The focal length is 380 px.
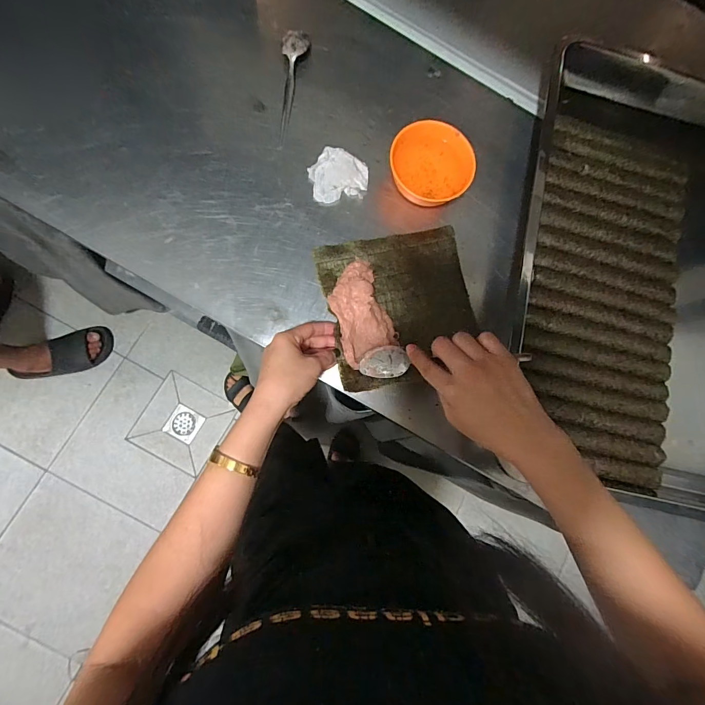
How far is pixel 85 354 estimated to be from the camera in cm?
116.9

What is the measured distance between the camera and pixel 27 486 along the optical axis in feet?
3.726

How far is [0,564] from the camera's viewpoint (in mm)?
1089

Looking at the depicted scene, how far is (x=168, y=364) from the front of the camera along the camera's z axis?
123.5cm

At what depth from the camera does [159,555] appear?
29.2 cm

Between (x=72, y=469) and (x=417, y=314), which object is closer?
(x=417, y=314)

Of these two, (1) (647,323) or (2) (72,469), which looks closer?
(1) (647,323)

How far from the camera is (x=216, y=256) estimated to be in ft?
1.521

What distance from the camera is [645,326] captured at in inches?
18.90

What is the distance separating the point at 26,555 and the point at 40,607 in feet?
0.530

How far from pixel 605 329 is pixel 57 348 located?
1355 millimetres

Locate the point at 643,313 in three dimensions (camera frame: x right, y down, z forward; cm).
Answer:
(37.2, -4.9, 48.2)

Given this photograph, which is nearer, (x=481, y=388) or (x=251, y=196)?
(x=481, y=388)

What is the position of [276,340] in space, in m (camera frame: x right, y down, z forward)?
(-0.079, -0.012, 0.396)

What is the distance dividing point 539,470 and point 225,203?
0.457 meters

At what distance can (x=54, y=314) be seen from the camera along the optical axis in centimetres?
120.1

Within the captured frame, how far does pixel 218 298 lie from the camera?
45.6cm

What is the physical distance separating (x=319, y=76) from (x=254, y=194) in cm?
19.5

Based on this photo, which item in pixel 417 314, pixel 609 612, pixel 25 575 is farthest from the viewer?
pixel 25 575

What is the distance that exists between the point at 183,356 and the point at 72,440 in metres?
0.409

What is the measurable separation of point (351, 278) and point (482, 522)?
3.410 ft

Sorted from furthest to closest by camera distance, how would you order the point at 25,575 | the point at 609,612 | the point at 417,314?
the point at 25,575 > the point at 417,314 > the point at 609,612

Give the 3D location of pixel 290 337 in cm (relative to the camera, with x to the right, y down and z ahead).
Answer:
(-6.6, -1.6, 40.0)
